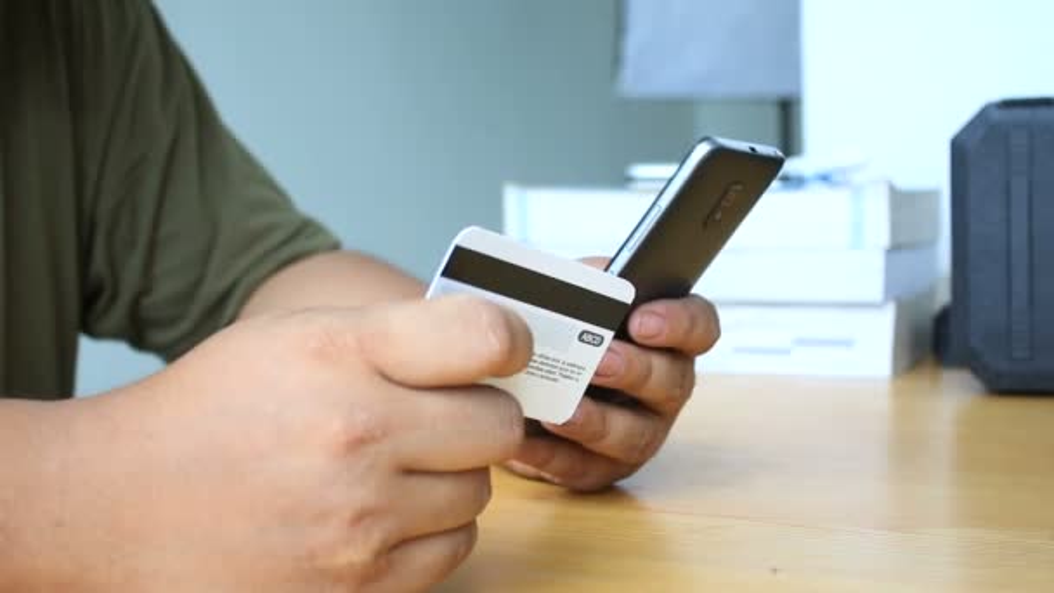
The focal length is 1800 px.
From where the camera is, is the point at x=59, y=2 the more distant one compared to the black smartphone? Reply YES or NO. YES
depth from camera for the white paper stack around 124.4 cm
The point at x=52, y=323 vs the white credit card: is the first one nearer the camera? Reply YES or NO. NO
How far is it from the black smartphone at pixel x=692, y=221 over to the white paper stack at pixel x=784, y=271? around 46.6 cm
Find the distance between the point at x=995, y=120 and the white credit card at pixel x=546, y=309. around 54.6 cm
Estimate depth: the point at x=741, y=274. around 125.8 cm
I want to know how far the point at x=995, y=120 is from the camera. around 114.5 cm
